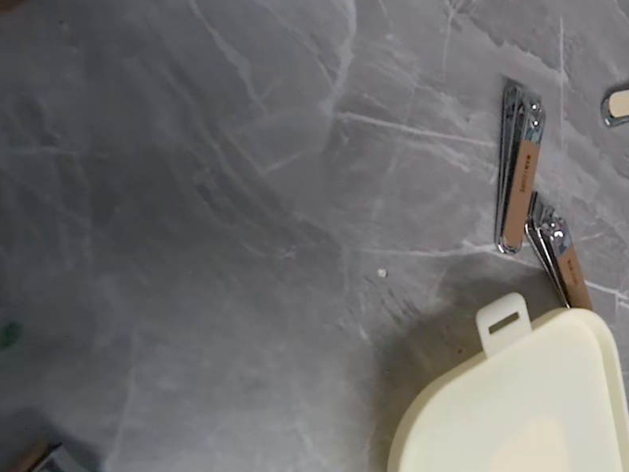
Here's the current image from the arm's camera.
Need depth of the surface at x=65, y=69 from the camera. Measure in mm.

145

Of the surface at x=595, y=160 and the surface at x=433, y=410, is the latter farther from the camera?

No.

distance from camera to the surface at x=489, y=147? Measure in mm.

192

